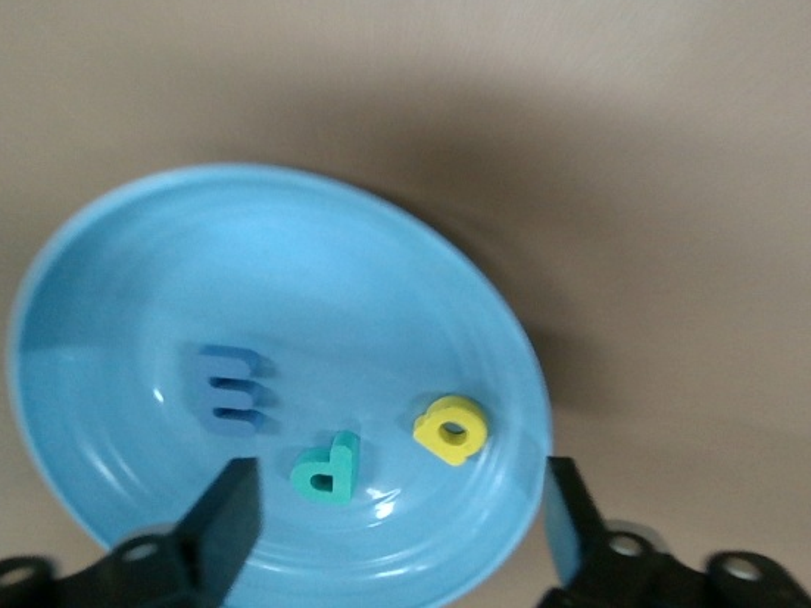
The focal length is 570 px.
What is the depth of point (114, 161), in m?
0.205
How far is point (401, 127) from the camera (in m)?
0.192
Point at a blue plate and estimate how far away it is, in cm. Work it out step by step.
Pixel: (367, 320)
Edges: (11, 386), (543, 386)
Span in pixels = 543 - 11 = 532 px
Real span ≈ 19.3 cm
Distance = focal length × real span / span in pixels = 570 × 19.3 / 532 = 20.7 cm
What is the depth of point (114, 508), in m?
0.239
